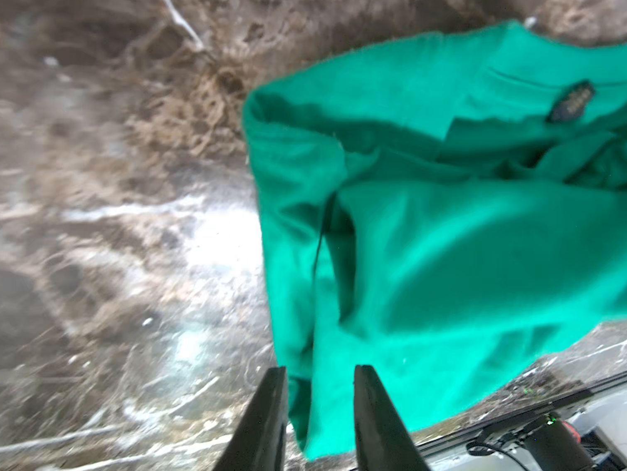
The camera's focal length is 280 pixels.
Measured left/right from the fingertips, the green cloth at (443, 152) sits 52 millimeters to the right.
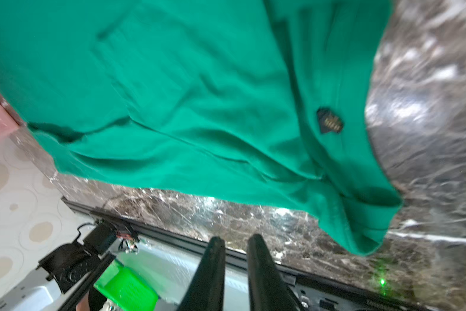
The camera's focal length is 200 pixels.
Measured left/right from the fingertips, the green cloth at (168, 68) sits 57 millimeters to the left.
